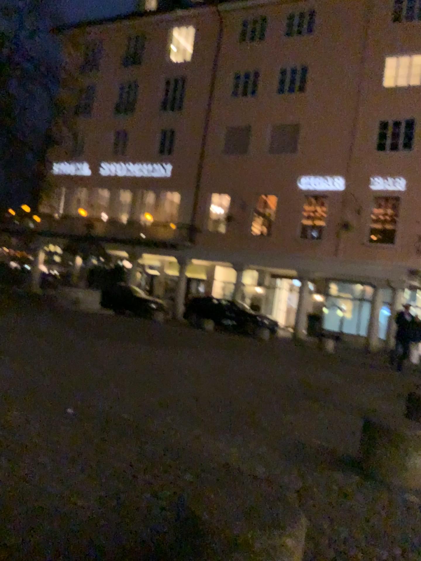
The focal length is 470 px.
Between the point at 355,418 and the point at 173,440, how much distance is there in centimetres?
237

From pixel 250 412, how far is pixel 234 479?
267cm

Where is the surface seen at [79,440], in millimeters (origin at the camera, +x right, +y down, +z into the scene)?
(-865, 1099, 3104)

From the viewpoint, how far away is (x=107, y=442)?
10.3ft

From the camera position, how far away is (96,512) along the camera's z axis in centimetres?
225

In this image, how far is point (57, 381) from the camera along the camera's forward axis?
4.51m

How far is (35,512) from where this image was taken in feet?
7.14

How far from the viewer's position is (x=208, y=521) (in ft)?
5.30

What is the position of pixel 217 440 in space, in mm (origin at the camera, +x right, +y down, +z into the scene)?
(55, 1250, 3531)

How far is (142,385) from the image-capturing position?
4.89 m

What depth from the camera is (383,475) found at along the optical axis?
3.32 meters

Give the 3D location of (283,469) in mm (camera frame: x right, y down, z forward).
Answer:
(495, 1318, 3178)

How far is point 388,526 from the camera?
258 cm

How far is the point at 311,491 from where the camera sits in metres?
2.91
